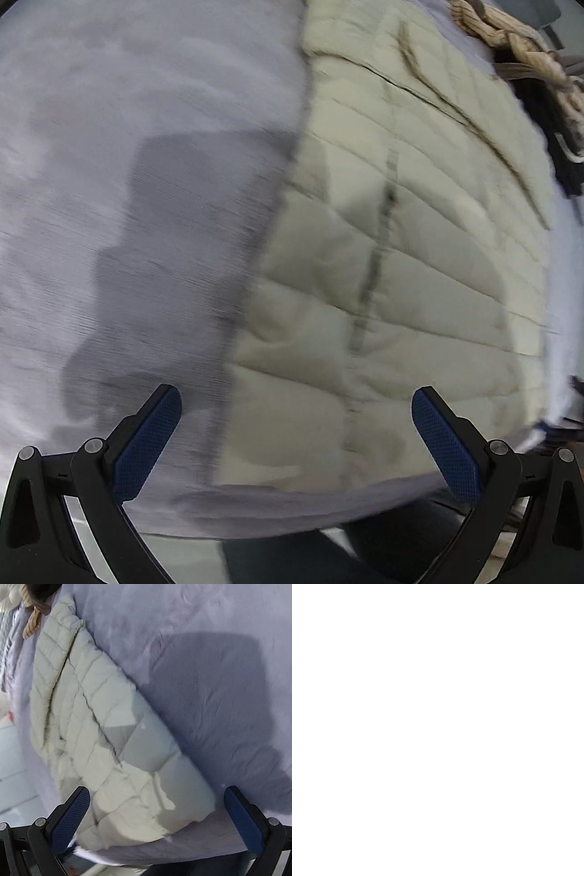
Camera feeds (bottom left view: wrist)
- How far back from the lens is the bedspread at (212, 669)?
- 4.7 inches
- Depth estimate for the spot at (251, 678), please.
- 3.9 inches
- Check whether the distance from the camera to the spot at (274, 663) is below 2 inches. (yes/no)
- no
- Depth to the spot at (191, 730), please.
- 5.6 inches
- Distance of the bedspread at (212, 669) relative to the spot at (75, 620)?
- 9.0 inches
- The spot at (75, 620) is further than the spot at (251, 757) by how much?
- 3.3 inches
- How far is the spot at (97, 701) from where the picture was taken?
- 7.0 inches
